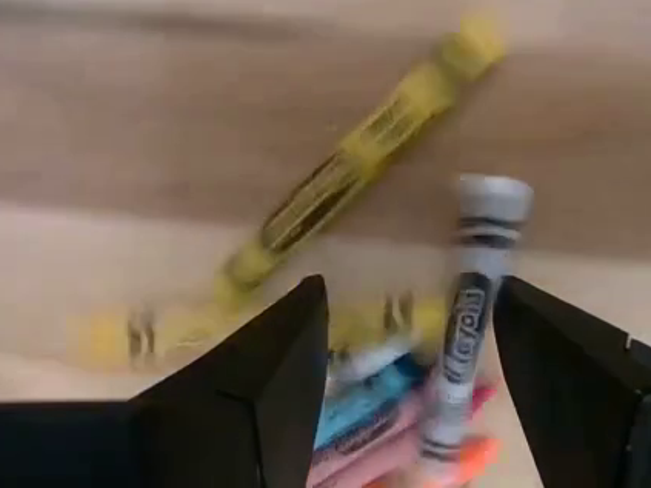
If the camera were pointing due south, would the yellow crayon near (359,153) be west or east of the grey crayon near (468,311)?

east

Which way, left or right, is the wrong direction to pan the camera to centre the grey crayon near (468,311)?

left

